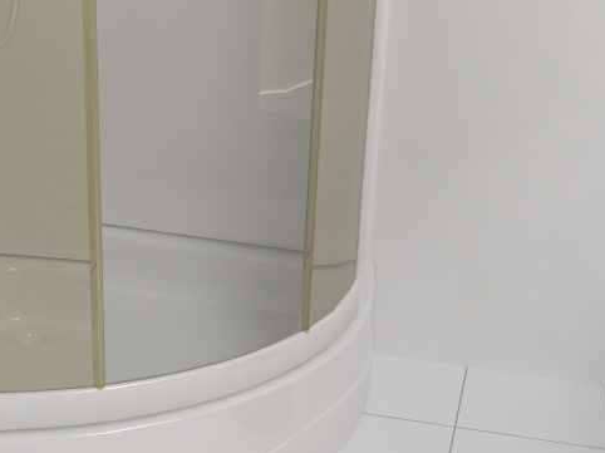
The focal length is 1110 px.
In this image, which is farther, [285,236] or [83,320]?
[285,236]

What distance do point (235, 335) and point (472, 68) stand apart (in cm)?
77

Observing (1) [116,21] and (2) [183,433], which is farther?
(1) [116,21]

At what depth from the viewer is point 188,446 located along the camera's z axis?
1928mm

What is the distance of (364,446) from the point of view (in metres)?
2.26

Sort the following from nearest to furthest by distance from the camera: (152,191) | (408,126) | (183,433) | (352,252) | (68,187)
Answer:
1. (68,187)
2. (183,433)
3. (352,252)
4. (408,126)
5. (152,191)

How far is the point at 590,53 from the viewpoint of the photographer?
2.26m

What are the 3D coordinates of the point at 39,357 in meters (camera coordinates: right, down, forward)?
(-0.41, 0.21, 1.81)

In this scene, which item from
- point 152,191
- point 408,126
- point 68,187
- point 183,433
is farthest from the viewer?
point 152,191

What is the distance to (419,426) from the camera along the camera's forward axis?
2.34 metres

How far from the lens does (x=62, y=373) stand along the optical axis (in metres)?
1.83

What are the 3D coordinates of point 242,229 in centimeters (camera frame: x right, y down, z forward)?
(-13, 1, 258)

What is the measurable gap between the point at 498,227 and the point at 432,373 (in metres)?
0.38

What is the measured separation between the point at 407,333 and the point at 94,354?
3.15 feet

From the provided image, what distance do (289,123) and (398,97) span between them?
248mm

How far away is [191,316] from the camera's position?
2529mm

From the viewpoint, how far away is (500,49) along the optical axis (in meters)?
2.30

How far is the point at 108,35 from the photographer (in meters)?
2.48

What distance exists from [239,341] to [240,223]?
294 millimetres

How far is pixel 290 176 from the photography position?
8.21ft

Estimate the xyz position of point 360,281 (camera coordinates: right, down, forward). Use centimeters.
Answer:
(12, 11, 229)

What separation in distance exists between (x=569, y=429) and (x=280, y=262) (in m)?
0.74

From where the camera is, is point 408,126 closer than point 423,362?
Yes
